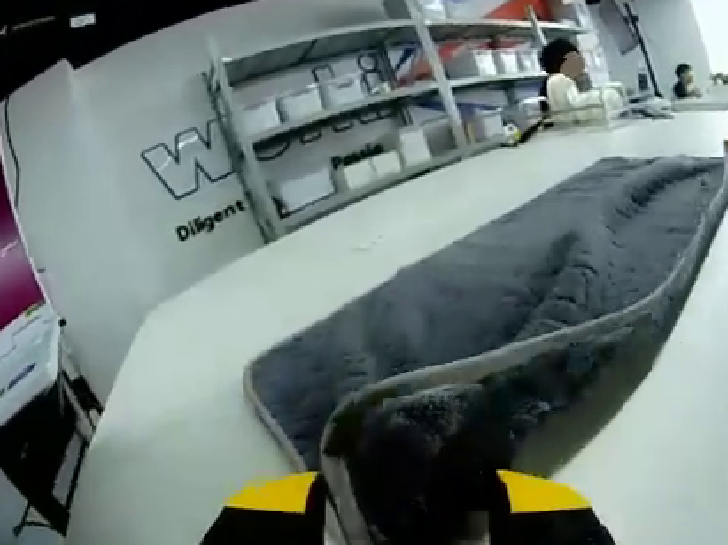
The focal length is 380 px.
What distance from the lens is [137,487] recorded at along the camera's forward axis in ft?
0.71

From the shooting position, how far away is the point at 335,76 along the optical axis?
2880 millimetres

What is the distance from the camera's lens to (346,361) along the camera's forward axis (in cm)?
26.3

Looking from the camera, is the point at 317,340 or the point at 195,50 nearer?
the point at 317,340

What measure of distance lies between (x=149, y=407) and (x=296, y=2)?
338.4 centimetres

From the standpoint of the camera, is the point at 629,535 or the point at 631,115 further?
the point at 631,115

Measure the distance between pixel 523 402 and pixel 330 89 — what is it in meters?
2.69

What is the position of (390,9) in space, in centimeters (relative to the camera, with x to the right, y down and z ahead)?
(16.0, -235.8, 274.5)

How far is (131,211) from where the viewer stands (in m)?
2.28

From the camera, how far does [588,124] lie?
1.20 metres

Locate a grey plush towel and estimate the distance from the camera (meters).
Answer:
(539, 278), 0.264 meters

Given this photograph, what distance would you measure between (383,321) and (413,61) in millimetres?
3511

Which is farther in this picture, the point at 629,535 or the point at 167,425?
the point at 167,425

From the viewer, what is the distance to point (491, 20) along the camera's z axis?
9.078 ft

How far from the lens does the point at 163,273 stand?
242.1 centimetres

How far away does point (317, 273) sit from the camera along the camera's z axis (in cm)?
55.2

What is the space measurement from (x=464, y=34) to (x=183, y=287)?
3.36m

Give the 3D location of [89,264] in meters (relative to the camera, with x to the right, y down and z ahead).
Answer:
(-1.932, -0.115, 2.116)
